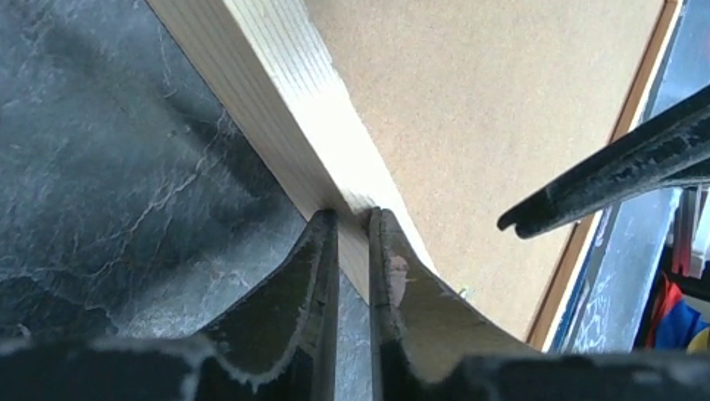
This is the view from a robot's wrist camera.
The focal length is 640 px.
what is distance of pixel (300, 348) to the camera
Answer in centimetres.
Depth: 7.4cm.
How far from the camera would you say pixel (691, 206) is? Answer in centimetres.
Close to 97.1cm.
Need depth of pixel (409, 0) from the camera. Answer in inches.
6.4in from the camera.
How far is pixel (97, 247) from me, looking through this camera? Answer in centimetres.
Its depth is about 11.1cm.
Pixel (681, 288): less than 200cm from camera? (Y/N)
Y
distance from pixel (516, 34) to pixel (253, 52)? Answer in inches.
Roughly 5.8in in a straight line.
